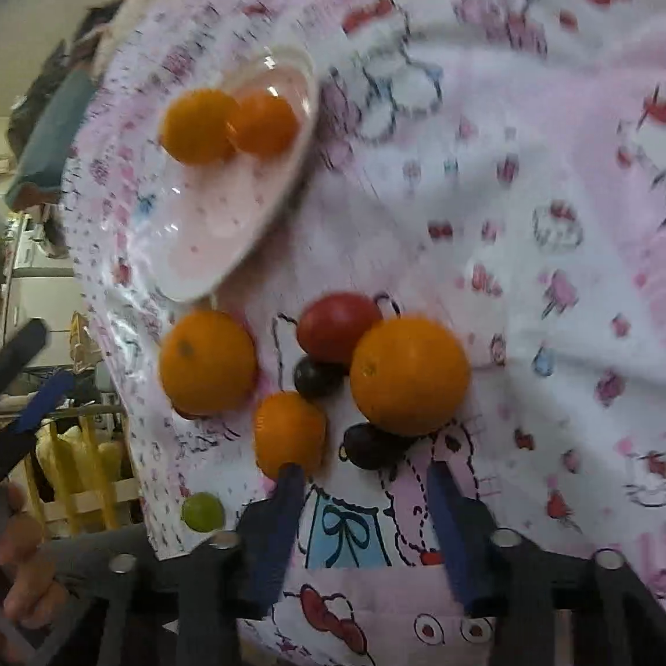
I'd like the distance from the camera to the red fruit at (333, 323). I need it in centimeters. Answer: 14.1 cm, roughly.
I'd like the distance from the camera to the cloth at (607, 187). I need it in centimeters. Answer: 8.5 cm, roughly.
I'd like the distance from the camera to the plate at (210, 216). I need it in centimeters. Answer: 23.6 cm, roughly.
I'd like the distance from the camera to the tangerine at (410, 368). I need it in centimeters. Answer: 11.3 cm, roughly.
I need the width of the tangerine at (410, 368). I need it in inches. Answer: Roughly 1.6 in.
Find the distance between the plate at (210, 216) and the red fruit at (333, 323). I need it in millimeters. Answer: My estimate is 177 mm.
